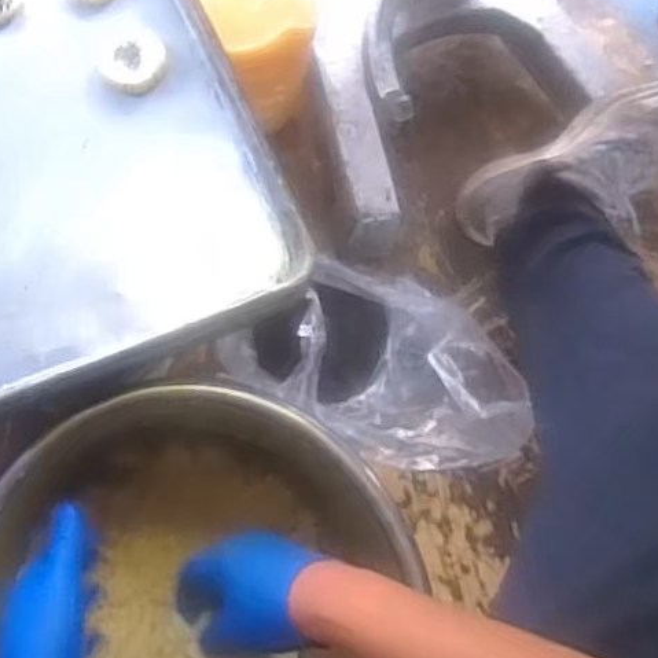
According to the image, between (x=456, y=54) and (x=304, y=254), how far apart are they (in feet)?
1.81

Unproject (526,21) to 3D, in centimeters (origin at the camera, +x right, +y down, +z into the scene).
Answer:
(24.5, -38.4, 100.0)

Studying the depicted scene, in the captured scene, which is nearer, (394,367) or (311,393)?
(311,393)

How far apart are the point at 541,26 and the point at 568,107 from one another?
10.5cm

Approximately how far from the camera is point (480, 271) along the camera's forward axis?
99.2 cm

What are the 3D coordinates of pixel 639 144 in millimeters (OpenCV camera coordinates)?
(323, -201, 901)

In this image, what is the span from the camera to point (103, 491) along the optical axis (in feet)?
2.52

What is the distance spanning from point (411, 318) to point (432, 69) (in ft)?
1.18

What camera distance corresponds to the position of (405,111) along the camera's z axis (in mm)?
764

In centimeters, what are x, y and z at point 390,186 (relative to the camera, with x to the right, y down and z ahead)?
(6.8, -16.3, 91.2)

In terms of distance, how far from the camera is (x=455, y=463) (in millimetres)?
875

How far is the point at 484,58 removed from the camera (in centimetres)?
103.0

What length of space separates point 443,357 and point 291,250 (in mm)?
291

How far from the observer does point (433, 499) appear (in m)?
0.92

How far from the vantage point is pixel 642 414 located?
679 mm

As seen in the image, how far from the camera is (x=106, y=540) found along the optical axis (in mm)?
765

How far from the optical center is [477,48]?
3.372ft

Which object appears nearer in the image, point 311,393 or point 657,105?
point 311,393

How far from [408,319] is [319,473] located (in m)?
0.29

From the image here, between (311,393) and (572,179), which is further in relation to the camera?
(572,179)

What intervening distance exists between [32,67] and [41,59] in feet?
0.04
